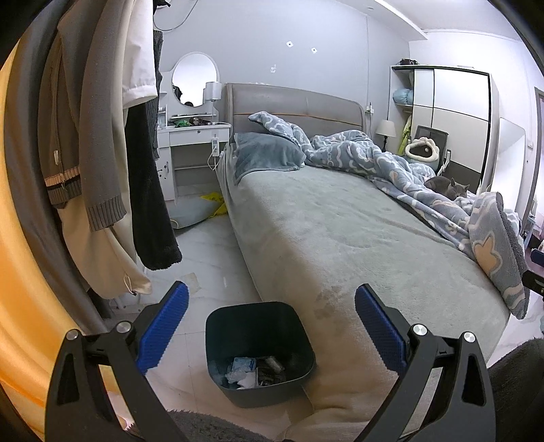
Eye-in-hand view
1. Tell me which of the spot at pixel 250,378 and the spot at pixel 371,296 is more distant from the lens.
the spot at pixel 250,378
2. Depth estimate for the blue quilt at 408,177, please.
30.8 in
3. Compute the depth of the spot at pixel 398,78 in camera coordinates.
78.8 in
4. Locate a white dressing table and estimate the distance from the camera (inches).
194,136, 56.9 in
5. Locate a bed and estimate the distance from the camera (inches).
340,245, 18.4 in
